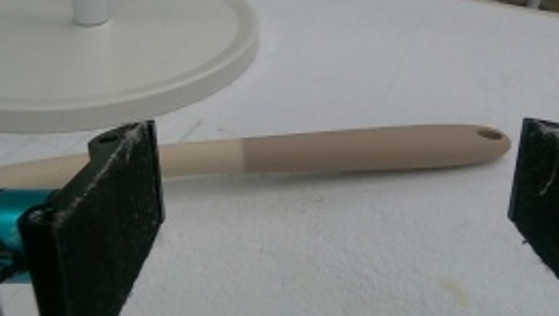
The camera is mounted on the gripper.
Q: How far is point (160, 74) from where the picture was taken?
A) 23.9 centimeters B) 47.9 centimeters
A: A
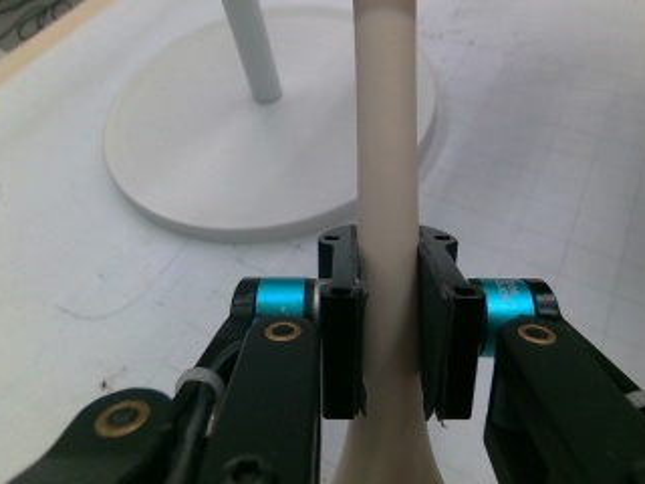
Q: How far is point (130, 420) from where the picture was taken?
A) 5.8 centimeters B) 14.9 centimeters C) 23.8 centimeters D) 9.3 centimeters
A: A
